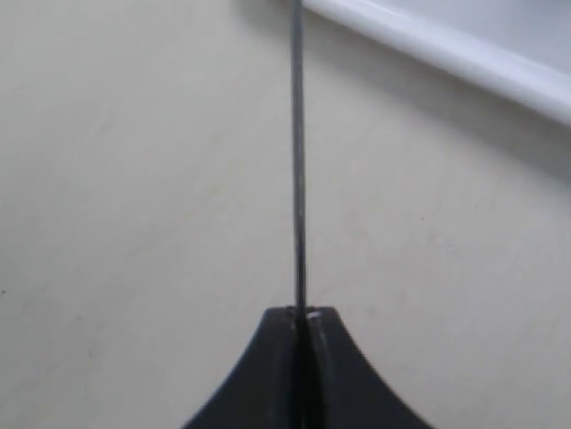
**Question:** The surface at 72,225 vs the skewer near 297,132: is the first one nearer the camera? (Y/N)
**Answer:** N.

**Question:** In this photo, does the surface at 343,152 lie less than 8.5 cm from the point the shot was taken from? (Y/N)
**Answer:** N.

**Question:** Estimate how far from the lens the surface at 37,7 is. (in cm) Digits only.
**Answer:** 31.0

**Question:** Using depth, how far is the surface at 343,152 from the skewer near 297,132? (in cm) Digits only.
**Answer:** 2.1

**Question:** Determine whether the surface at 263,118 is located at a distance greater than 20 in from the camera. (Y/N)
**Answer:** N.

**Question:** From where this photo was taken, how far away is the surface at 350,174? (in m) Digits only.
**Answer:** 0.197

